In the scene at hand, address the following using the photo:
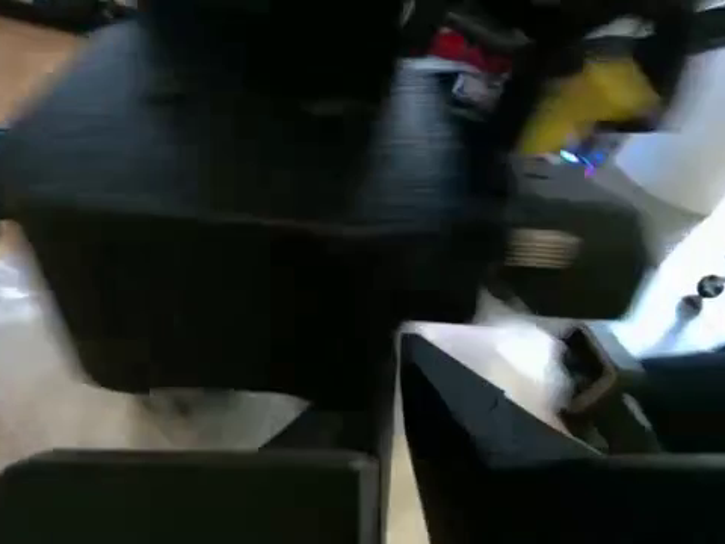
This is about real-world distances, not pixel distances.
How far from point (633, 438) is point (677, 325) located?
77.89 inches

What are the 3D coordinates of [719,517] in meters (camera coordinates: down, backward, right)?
(0.018, -0.036, 0.026)

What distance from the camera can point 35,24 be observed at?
46.8 cm

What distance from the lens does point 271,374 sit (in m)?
0.07

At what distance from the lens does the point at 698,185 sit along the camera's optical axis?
2738 millimetres

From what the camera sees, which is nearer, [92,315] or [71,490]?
[71,490]

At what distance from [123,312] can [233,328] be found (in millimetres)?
16

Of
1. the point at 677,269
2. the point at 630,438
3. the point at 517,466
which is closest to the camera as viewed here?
the point at 517,466

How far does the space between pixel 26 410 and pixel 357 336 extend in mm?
175

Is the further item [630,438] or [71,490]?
[630,438]

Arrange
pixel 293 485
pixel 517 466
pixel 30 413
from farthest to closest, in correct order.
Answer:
1. pixel 30 413
2. pixel 517 466
3. pixel 293 485

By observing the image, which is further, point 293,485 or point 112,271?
point 112,271

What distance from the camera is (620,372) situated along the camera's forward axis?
0.29 meters

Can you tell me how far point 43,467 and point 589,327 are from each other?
320 mm

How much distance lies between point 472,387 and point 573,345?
264 millimetres

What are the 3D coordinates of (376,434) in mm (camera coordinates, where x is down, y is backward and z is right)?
(22, -65, 2)

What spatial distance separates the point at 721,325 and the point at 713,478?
2462 mm

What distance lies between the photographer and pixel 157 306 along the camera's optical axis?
69 millimetres

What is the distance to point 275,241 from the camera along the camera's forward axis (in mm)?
67

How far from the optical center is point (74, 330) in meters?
0.07

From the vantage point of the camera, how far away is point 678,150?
108.15 inches

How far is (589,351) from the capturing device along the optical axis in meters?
0.30

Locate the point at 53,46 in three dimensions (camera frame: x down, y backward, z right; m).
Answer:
(-0.213, -0.451, -0.292)
